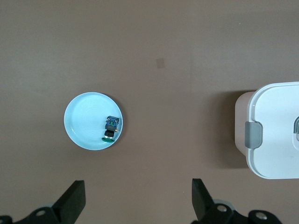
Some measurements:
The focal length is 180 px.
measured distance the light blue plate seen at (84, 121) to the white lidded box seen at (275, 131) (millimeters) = 529
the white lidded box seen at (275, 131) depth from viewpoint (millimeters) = 418
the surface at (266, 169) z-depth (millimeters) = 432
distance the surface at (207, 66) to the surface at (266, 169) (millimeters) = 324
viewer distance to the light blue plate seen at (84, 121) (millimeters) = 578
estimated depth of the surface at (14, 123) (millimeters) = 584
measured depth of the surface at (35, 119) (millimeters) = 581
